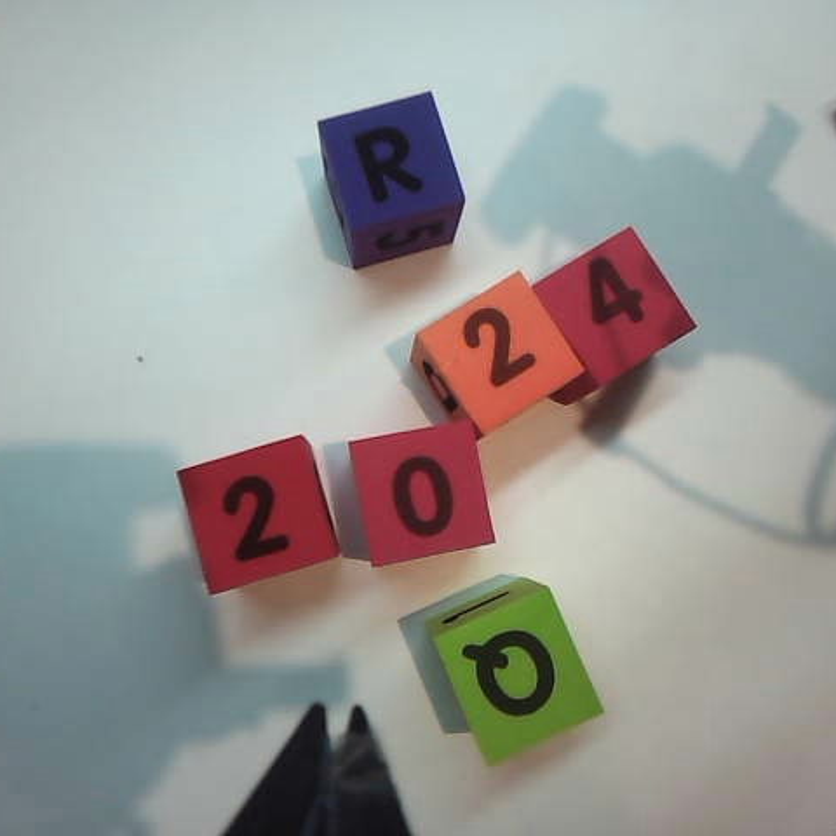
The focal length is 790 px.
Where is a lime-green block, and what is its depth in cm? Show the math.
Location: (511, 660)
Edge pixels: (454, 693), (570, 641)
Apparent span = √((570 - 454)² + (693 - 641)²) = 127 px
True span ≈ 4.9 cm
Depth = focal length · true span / apparent span = 790 · 4.9 / 127 = 30.5 cm
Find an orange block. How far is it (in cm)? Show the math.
Location: (495, 356)
Edge pixels: (461, 307), (525, 408)
Apparent span = √((525 - 461)² + (408 - 307)²) = 120 px
True span ≈ 4.9 cm
Depth = focal length · true span / apparent span = 790 · 4.9 / 120 = 32.3 cm
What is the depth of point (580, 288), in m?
0.327
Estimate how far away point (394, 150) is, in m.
0.331
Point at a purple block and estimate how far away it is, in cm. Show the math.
Location: (394, 187)
Edge pixels: (373, 106), (412, 251)
Apparent span = √((412 - 373)² + (251 - 106)²) = 150 px
True span ≈ 6.4 cm
Depth = focal length · true span / apparent span = 790 · 6.4 / 150 = 33.7 cm
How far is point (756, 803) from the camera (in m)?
0.351
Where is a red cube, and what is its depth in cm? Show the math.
Location: (260, 514)
Edge pixels: (193, 532), (322, 495)
Apparent span = √((322 - 193)² + (532 - 495)²) = 134 px
True span ≈ 5.1 cm
Depth = focal length · true span / apparent span = 790 · 5.1 / 134 = 30.1 cm
